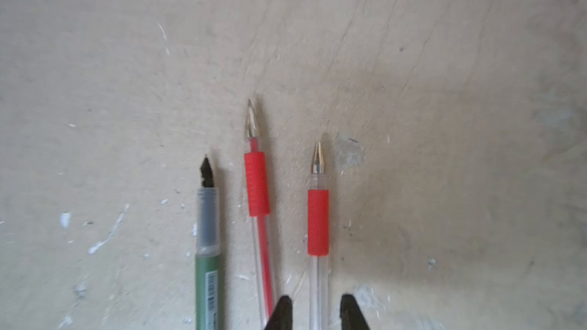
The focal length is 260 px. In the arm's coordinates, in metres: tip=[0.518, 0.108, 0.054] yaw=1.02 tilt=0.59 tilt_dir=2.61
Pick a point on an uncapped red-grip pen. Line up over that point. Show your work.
Uncapped red-grip pen: at (318, 222)
Going straight down, the gripper lands at: (316, 282)
Error right in the image ≈ 0.001 m
Error up in the image ≈ 0.029 m
Image right, in the arm's axes = (cos(yaw), sin(yaw)) = (cos(1.02), sin(1.02)) = (0.523, 0.852)
Image up, in the arm's axes = (-sin(yaw), cos(yaw)) = (-0.852, 0.523)
Move = error right × image right + error up × image up = 0.001 × (0.523, 0.852) + 0.029 × (-0.852, 0.523) = (-0.024, 0.016) m
New position = tip + move = (0.518, 0.108) + (-0.024, 0.016) = (0.494, 0.124) m
Length of the move = √((-0.024)² + 0.016²) = 0.029 m
Lined up before moving (within 0.02 m)? 0.029 ≥ 0.02, so no
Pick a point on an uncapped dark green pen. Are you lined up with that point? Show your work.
Uncapped dark green pen: at (206, 293)
Going straight down, the gripper lands at: (316, 282)
Error right in the image ≈ -0.051 m
Error up in the image ≈ -0.002 m
Image right, in the arm's axes = (cos(yaw), sin(yaw)) = (cos(1.02), sin(1.02)) = (0.523, 0.852)
Image up, in the arm's axes = (-sin(yaw), cos(yaw)) = (-0.852, 0.523)
Move = error right × image right + error up × image up = -0.051 × (0.523, 0.852) + (-0.002) × (-0.852, 0.523) = (-0.025, -0.044) m
New position = tip + move = (0.518, 0.108) + (-0.025, -0.044) = (0.493, 0.064) m
Length of the move = √((-0.025)² + (-0.044)²) = 0.051 m
Lined up (within 0.02 m)? 0.051 ≥ 0.02, so no
